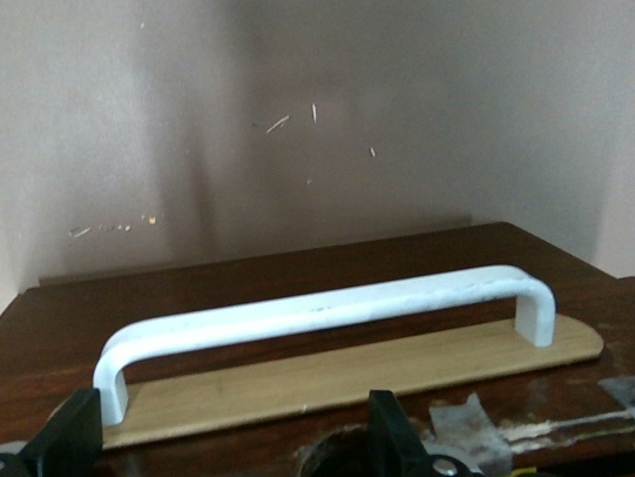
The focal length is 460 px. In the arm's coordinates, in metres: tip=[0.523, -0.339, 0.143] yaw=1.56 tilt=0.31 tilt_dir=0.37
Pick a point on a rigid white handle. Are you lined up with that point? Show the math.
Rigid white handle: pixel (343, 307)
Where the gripper would land: (235, 401)
Offset right in the image ≈ 0.038 m
Offset up in the image ≈ 0.036 m
Image right, in the arm's axes = (cos(yaw), sin(yaw)) = (cos(1.56), sin(1.56)) = (0.011, 1.000)
Image up, in the arm's axes = (-sin(yaw), cos(yaw)) = (-1.000, 0.011)
Move = offset right * image right + offset up * image up = 0.038 * (0.011, 1.000) + 0.036 * (-1.000, 0.011) = (-0.036, 0.038) m
New position = tip + move = (0.523, -0.339) + (-0.036, 0.038) = (0.487, -0.301) m
Distance to move = sqrt((-0.036)^2 + 0.038^2) = 0.052 m
Lined up (within 0.02 m)? 0.052 >= 0.02, so no
